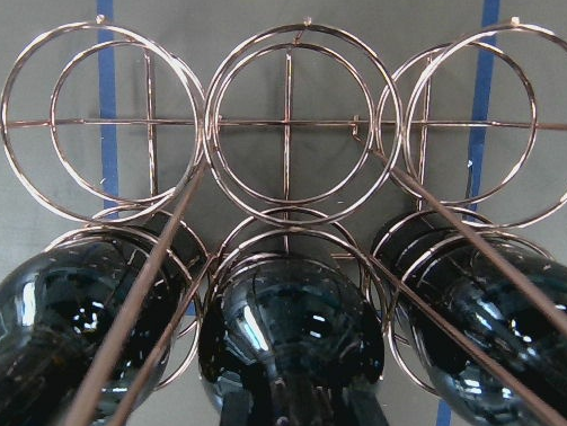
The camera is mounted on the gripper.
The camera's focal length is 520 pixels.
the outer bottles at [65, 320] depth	172 mm
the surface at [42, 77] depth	327 mm
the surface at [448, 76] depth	335 mm
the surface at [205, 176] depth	342 mm
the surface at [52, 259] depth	189 mm
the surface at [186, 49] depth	326 mm
